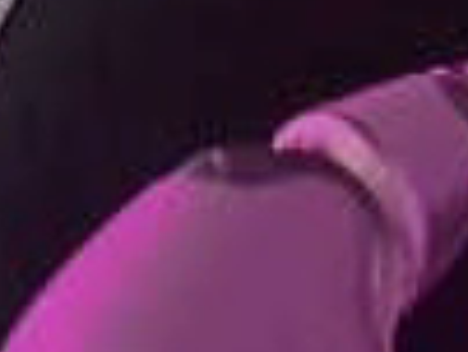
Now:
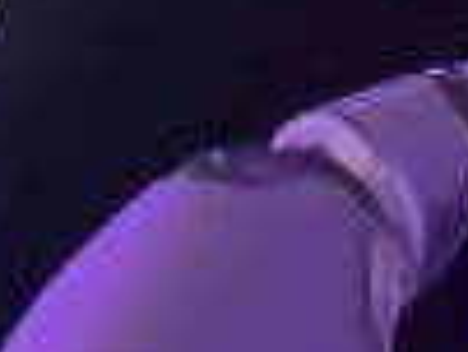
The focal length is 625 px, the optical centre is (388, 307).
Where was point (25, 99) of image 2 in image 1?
[47, 98]
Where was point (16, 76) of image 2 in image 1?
[38, 75]
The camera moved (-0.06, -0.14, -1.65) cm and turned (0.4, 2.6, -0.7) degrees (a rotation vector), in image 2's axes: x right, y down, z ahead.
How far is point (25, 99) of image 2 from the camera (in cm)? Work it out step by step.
Match in image 1: (47, 98)
Lens distortion: too large to triangulate
Depth by eye ~ 114.6 cm
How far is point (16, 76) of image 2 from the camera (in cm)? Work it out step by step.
Match in image 1: (38, 75)
Lens distortion: too large to triangulate
Depth by eye ~ 118.2 cm
